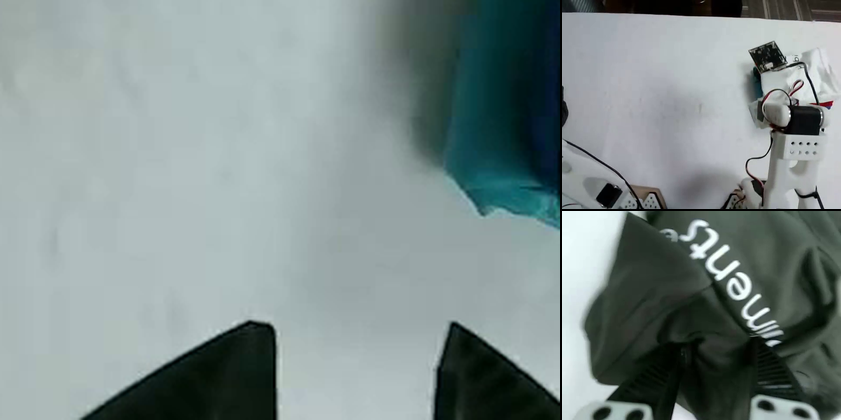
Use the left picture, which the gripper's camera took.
From the viewpoint of this photo, pixel (249,53) is 28 cm away.
In camera coordinates, pixel (395,323) has a depth of 29 cm.
Pixel (308,355) lies at roughly 28 cm from the camera.
Relative to the camera, pixel (365,264) sits at a depth of 29 cm.
In camera coordinates, pixel (423,399) has a depth of 29 cm.
The camera is separated from pixel (219,190) by 28 cm.
The estimated depth of pixel (416,134) from the camera is 29 cm.
